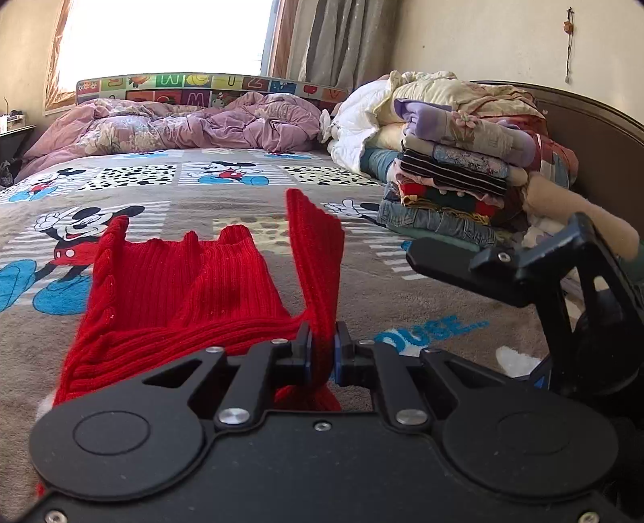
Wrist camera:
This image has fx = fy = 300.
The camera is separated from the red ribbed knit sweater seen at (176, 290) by 253 mm.
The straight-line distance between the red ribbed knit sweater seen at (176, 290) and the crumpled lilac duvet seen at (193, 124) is 1276 mm.
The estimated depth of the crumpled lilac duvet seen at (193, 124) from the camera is 1229 mm.
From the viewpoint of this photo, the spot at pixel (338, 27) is 1489 mm away.
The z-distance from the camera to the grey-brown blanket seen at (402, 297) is 332 mm.
